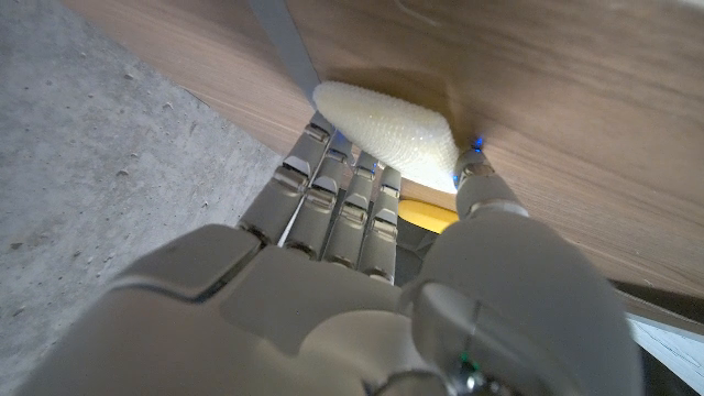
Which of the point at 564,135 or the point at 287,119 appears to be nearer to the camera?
the point at 564,135

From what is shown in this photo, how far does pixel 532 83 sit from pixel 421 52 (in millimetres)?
37

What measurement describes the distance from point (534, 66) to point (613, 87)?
2.1cm

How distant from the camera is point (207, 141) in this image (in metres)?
0.367

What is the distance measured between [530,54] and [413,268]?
743 millimetres

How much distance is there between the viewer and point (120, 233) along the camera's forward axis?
293mm

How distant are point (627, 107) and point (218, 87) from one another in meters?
0.281

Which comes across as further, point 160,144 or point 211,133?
point 211,133

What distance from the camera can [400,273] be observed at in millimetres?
772

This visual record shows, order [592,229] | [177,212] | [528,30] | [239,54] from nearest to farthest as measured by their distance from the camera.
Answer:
[528,30] → [239,54] → [592,229] → [177,212]

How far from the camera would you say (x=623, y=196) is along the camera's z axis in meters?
0.121

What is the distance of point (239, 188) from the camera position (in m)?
0.483

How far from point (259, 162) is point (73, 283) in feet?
1.042

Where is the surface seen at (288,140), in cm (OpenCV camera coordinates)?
(-9.6, -8.7, 34.5)

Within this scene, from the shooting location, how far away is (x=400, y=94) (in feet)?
0.373

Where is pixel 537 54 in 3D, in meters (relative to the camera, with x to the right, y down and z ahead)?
(0.051, -0.039, 0.068)

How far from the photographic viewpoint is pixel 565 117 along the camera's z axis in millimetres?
86

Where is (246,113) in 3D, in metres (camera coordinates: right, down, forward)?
(-0.132, -0.103, 0.295)

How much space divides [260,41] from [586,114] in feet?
0.464

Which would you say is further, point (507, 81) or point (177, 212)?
point (177, 212)

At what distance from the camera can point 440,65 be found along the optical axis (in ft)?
0.286

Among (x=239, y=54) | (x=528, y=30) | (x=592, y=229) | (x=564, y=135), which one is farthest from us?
(x=592, y=229)

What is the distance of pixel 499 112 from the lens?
0.324ft
